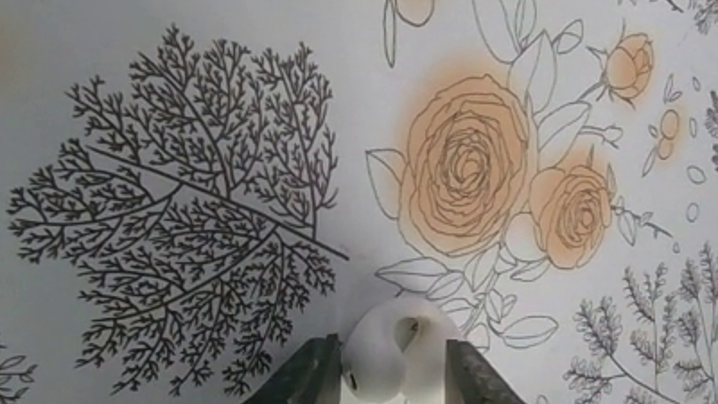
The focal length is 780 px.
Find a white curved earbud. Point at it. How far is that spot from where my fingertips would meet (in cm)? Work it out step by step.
Where the fingertips would meet: at (385, 348), depth: about 14.9 cm
White curved earbud: at (395, 345), depth: about 16.0 cm
Forward = object depth - fingertip depth = 16.0 - 14.9 = 1.1 cm
Right of the fingertips: about 0.2 cm
Down from the fingertips: about 0.1 cm
Straight-line distance = sqrt(forward^2 + right^2 + down^2) = sqrt(1.1^2 + 0.2^2 + 0.1^2) = 1.1 cm
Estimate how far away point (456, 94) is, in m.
0.16
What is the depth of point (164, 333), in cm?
13.0
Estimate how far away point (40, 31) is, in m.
0.11
